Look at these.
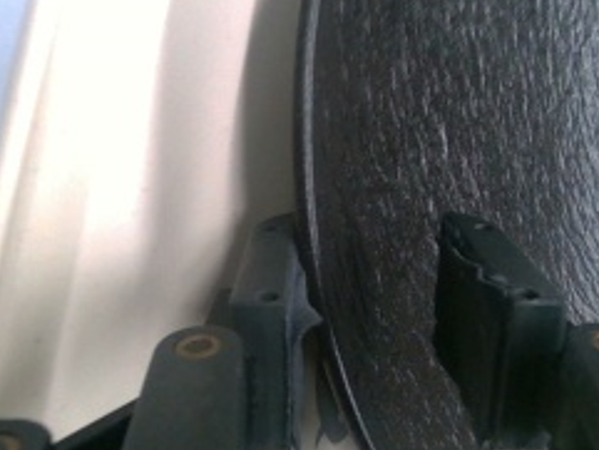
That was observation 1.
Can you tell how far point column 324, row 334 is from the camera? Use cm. Looks like 9.2 centimeters.
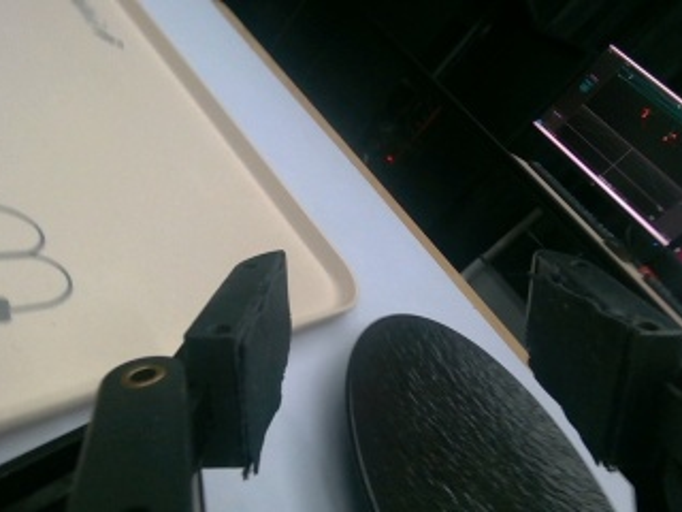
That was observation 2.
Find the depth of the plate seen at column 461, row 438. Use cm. Estimated at 25.2 centimeters.
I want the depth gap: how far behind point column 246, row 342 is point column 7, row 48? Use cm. Depth difference is 18.0 centimeters.
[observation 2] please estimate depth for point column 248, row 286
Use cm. Depth: 8.2 centimeters.
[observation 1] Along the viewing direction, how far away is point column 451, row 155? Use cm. Somewhere near 14.7 centimeters.
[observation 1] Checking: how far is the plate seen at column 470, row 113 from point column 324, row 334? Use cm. approx 9.7 centimeters
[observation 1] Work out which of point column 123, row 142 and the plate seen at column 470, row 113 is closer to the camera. Point column 123, row 142 is in front.
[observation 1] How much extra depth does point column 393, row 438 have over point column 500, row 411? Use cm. It's 3.7 centimeters deeper.
